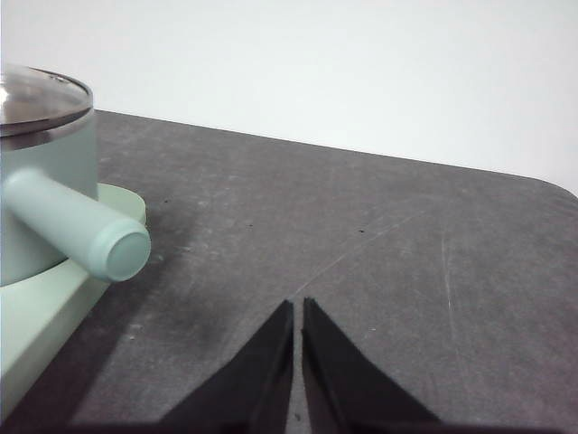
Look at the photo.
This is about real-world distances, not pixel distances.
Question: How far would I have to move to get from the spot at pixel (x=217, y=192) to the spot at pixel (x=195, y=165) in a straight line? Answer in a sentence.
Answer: In the real scene, the spot at pixel (x=217, y=192) and the spot at pixel (x=195, y=165) are separated by 0.087 metres, point to point.

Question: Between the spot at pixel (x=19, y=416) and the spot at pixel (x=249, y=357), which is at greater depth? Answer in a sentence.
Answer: From the camera's viewpoint, the farther of the spot at pixel (x=19, y=416) and the spot at pixel (x=249, y=357) is the spot at pixel (x=19, y=416).

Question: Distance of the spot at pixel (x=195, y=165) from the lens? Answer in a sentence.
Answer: The spot at pixel (x=195, y=165) sits 0.573 metres from the camera.

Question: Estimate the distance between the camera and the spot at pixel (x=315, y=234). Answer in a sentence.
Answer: In this image, the depth of the spot at pixel (x=315, y=234) is roughly 0.451 metres.

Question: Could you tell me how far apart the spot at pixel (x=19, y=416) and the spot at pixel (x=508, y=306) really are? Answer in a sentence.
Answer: The spot at pixel (x=19, y=416) and the spot at pixel (x=508, y=306) sit about 0.387 metres from each other.

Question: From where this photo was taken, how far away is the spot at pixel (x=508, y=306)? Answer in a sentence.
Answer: The spot at pixel (x=508, y=306) is at a depth of 0.384 metres.

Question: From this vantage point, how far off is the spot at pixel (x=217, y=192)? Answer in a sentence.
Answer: The z-distance from the camera to the spot at pixel (x=217, y=192) is 0.510 metres.

